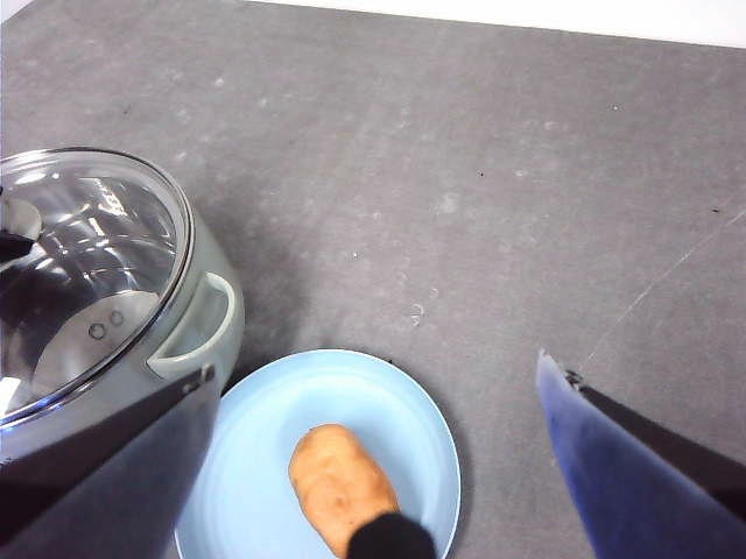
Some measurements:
TCP lateral offset to the potato at (339, 482): left by 2.6 cm
offset from gripper axis to the plate at (396, 408): right by 1.2 cm, down by 17.0 cm
the plate at (396, 408) distance along gripper axis: 22.8 cm
